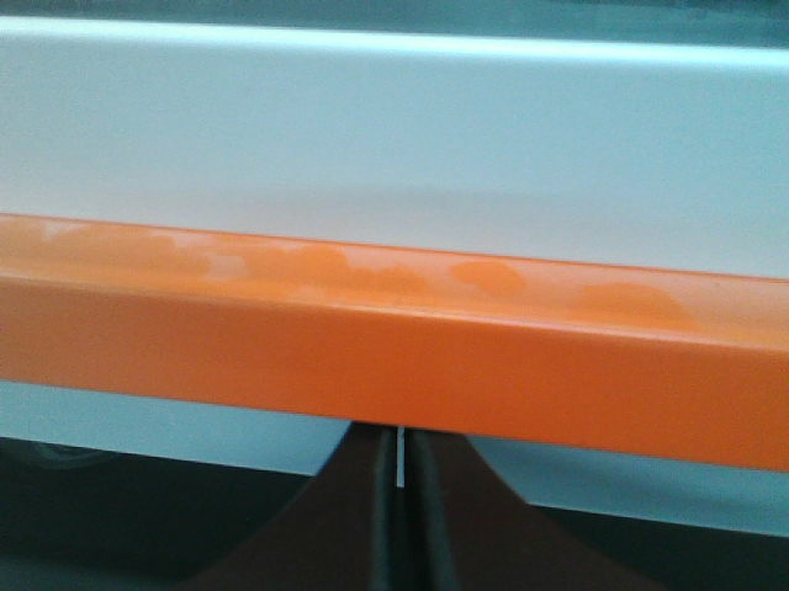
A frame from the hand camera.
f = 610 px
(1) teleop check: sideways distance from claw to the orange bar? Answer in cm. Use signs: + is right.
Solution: +3.5
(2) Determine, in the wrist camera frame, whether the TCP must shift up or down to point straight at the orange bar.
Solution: up
